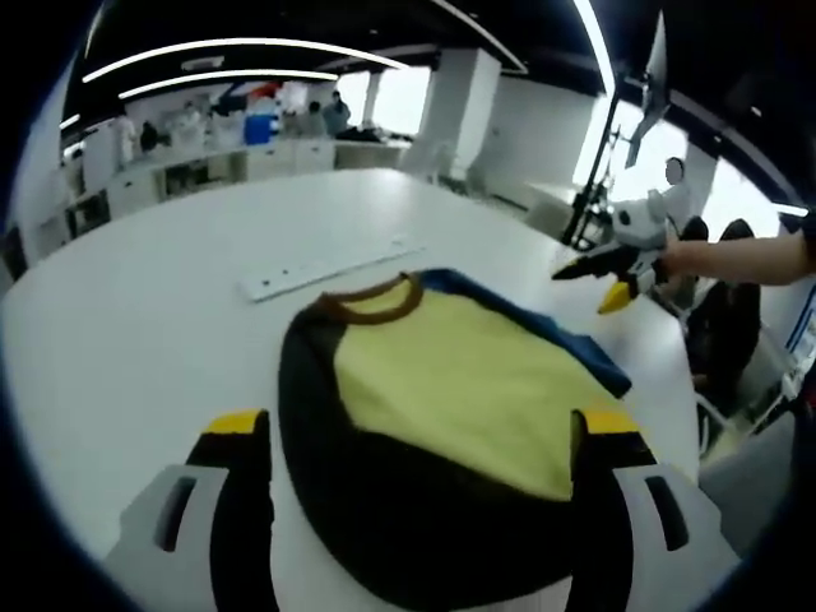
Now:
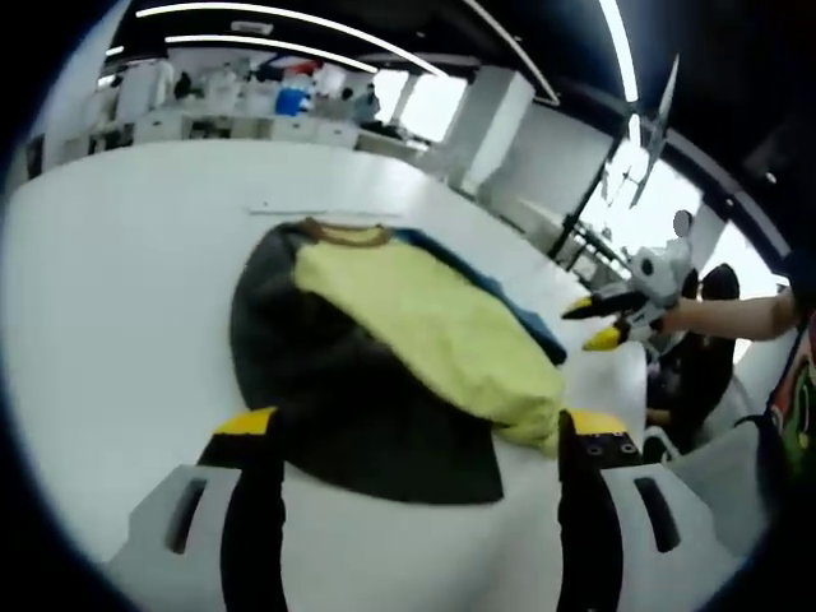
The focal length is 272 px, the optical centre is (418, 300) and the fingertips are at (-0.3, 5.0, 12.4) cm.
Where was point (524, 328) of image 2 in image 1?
[591, 372]
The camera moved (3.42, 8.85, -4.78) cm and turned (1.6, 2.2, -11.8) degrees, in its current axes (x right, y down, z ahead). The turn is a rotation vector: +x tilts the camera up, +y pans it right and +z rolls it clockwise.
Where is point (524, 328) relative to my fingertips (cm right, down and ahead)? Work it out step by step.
Match in image 1: (591, 372)
Lens distortion: too large to triangulate
Estimated depth ≈ 29.9 cm
Right of the camera ≈ 12.4 cm
Down from the camera ≈ 3.2 cm
Offset = (right, down, depth) − fingertips = (12.4, 3.2, 29.9) − (-0.3, 5.0, 12.4) = (12.7, -1.8, 17.5) cm
If I closed now, would that point be between the fingertips? no
